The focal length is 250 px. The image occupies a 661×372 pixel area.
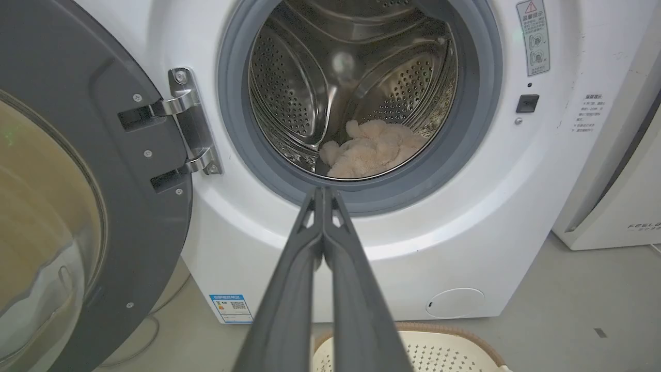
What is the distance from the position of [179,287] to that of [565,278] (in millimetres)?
1002

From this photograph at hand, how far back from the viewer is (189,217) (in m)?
0.325

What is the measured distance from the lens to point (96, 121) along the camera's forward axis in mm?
227

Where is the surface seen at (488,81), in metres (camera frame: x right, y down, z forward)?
(0.186, -0.113, 0.283)

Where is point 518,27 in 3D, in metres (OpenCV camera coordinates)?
(0.204, -0.163, 0.255)

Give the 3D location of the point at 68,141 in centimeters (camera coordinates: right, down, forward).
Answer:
(-23.1, -3.5, 21.8)

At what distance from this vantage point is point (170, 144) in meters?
0.277

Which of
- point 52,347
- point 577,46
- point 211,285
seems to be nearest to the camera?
point 52,347

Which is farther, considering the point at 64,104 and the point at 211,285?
the point at 211,285

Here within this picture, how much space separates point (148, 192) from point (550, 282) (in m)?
0.859

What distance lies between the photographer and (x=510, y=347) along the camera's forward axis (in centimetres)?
49.2

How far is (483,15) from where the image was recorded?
25.0 centimetres

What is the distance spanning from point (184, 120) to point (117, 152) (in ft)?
0.284

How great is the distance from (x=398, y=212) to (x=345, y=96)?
387mm

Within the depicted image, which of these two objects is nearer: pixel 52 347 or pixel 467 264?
pixel 52 347

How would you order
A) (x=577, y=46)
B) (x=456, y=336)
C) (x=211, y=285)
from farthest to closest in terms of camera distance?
(x=211, y=285)
(x=456, y=336)
(x=577, y=46)

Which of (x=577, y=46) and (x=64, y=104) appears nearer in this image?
(x=64, y=104)

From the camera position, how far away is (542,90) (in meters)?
0.288

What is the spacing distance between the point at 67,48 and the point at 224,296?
0.452m

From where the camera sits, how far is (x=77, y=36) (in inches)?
7.79

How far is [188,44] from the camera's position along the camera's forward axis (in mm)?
274

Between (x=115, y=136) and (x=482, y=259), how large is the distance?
20.96 inches

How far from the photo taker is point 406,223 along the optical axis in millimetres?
404
